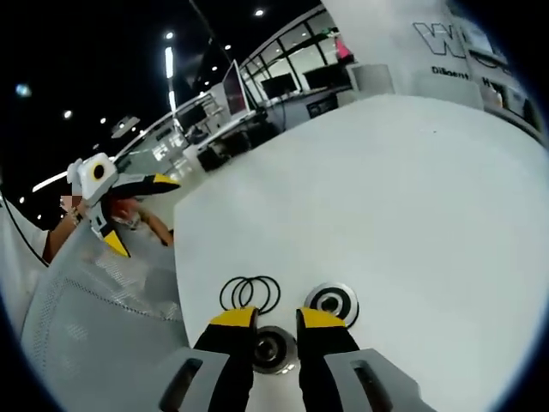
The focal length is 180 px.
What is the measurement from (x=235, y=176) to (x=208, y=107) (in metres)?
4.63

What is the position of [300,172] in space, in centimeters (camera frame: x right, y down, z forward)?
(4.5, -8.7, 32.7)

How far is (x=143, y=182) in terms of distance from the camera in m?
0.23

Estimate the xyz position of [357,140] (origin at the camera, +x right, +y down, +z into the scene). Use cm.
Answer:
(18.0, -17.7, 34.8)

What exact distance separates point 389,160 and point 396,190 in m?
0.09

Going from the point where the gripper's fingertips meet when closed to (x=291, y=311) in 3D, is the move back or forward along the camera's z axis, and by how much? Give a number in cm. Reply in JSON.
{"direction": "forward", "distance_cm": 2.1}

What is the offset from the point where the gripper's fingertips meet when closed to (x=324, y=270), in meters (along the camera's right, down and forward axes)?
(0.042, -0.013, 0.039)

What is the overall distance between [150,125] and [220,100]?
2.07 metres

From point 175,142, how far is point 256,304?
205.69 inches

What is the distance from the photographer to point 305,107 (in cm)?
175.7

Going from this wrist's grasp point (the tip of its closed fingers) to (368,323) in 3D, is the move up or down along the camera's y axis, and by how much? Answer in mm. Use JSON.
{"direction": "down", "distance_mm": 19}

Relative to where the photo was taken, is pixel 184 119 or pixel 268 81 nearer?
pixel 268 81

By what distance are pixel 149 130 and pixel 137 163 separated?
96.8cm

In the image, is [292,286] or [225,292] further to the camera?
[225,292]

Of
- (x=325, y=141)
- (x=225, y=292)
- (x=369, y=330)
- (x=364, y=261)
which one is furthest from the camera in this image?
(x=325, y=141)

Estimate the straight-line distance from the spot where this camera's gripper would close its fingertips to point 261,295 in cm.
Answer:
5.2

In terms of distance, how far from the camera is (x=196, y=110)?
8.993 ft

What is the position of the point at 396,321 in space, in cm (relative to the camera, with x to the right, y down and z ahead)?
(9.3, 7.8, 10.1)

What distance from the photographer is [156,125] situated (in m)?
3.63

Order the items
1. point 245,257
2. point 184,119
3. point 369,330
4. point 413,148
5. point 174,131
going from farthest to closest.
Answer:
1. point 174,131
2. point 184,119
3. point 413,148
4. point 245,257
5. point 369,330

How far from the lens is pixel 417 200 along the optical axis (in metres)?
0.17

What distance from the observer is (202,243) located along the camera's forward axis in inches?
11.19

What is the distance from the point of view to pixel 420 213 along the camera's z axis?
0.518 ft

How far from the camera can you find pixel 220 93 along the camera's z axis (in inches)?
144.28

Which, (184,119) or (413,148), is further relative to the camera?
(184,119)

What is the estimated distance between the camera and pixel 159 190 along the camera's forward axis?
251 millimetres

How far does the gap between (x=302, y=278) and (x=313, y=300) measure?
41 mm
